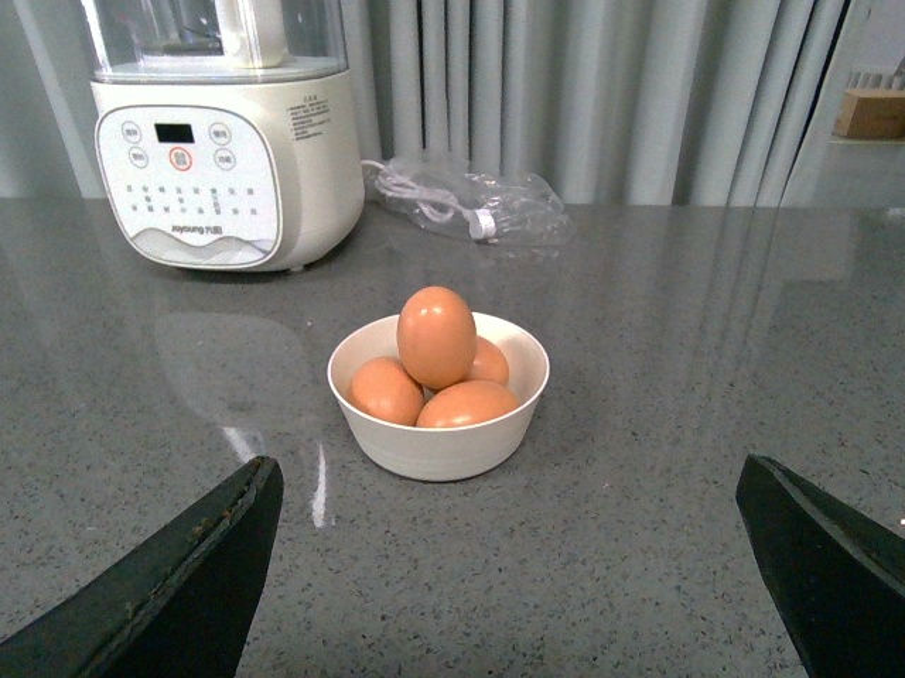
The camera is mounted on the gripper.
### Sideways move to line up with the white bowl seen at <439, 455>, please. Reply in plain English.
From here, 1.5 centimeters to the left.

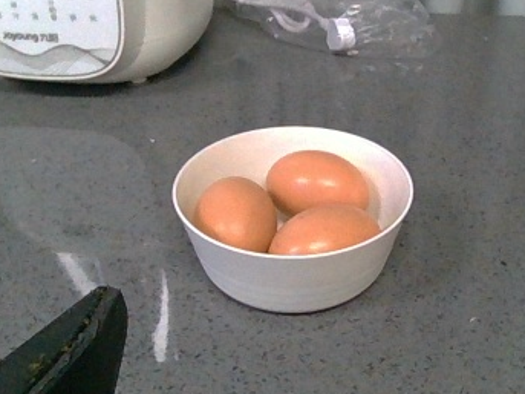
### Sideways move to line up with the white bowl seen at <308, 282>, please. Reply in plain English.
From here, 1.0 centimeters to the left.

